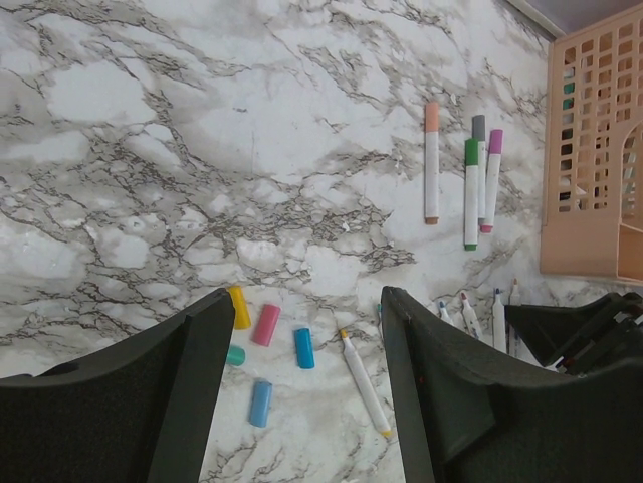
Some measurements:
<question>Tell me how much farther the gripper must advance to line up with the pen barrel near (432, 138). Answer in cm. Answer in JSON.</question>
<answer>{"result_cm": 25.2}</answer>
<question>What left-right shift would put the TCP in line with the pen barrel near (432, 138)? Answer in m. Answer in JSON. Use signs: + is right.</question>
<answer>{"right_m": 0.117}</answer>
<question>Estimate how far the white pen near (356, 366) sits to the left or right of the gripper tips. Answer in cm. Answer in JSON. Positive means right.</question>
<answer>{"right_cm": 3.4}</answer>
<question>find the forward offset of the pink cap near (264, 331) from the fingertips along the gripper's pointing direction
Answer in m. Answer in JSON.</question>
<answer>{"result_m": 0.059}</answer>
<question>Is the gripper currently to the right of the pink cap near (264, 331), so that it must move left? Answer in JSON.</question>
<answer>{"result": true}</answer>
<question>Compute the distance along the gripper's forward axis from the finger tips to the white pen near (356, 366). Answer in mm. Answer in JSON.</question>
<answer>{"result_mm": 57}</answer>
